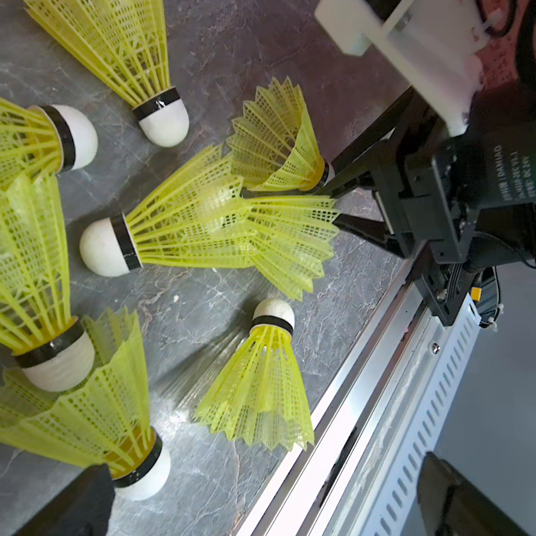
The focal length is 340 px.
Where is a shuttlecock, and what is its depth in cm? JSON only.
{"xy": [104, 22], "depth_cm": 15.3}
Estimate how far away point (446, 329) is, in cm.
35.0
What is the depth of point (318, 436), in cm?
24.2
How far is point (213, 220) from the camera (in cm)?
16.0
